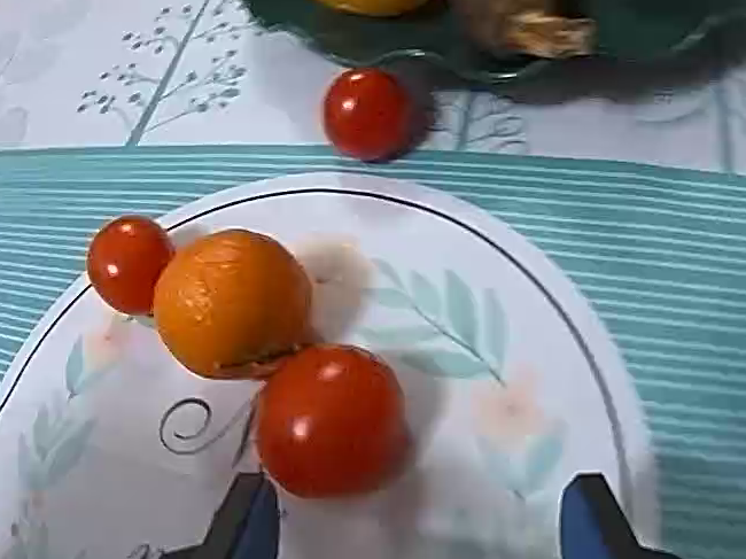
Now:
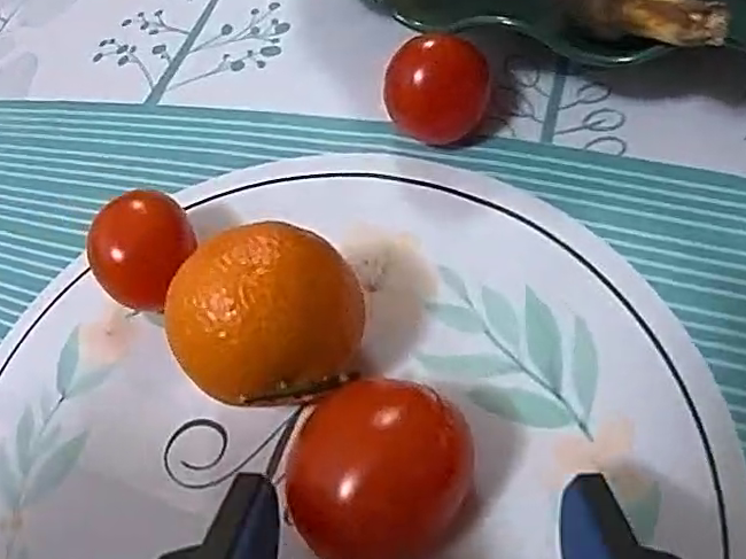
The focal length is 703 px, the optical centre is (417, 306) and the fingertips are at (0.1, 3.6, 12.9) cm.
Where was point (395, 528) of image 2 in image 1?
[345, 464]
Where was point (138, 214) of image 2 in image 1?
[127, 235]
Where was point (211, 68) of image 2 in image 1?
[181, 111]
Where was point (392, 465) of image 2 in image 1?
[339, 412]
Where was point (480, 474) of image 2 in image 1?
[412, 418]
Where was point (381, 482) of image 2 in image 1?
[331, 427]
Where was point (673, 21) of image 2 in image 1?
[547, 39]
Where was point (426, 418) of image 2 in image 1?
[364, 373]
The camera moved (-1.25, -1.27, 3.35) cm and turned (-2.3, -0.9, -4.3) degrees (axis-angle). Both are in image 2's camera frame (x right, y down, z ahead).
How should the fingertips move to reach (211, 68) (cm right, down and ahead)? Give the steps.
Match in image 1: (181, 111)
Lens distortion: too large to triangulate
Depth ≈ 21.2 cm
Right of the camera ≈ -6.7 cm
Down from the camera ≈ -7.8 cm
From the fingertips = (right, down, depth) − fingertips = (-6.7, -7.8, 21.2) − (0.1, 3.6, 12.9) = (-6.8, -11.4, 8.3) cm
Between the fingers? no
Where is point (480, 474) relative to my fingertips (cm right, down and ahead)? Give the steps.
Match in image 1: (412, 418)
Lens distortion: small
Without the rotation = (412, 418) rotated by (2.3, 0.9, 4.3) degrees = (416, 389)
Parallax in y = 389 − 474 = -85 px
Pixels from centre = 389 − 306 = 83 px
Depth = (focal length × move down − pixels from centre × move ahead) / parallax = (703 × (-1.27) − 83 × 3.35) / (-85) = (-892.81 − 278.05) / (-85) = -1170.86 / (-85) = 13.8 cm
Right of the camera = (x − centre x) × depth / focal length = (480 − 417) × 13.8 / 703 = 1.2 cm
Down from the camera = (y − centre y) × depth / focal length = (474 − 306) × 13.8 / 703 = 3.3 cm
From the fingertips = (right, down, depth) − fingertips = (1.2, 3.3, 13.8) − (0.1, 3.6, 12.9) = (1.1, -0.3, 0.9) cm
Between the fingers? maybe
